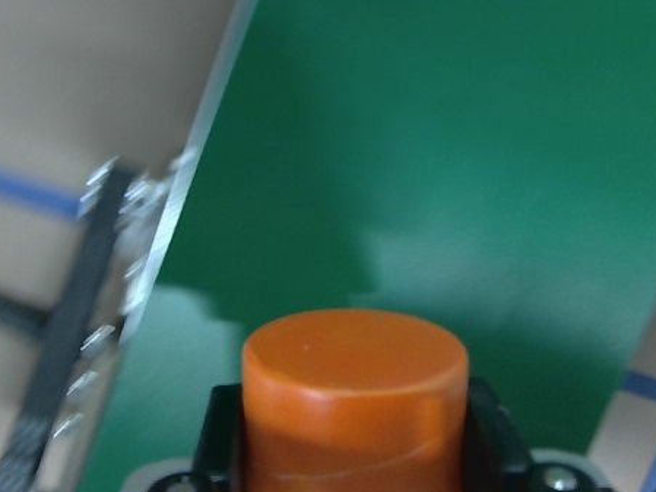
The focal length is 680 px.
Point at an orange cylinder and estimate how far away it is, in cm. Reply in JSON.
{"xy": [354, 393], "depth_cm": 11.9}
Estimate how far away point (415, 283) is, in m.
0.20
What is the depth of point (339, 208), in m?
0.19
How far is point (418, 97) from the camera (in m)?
0.19
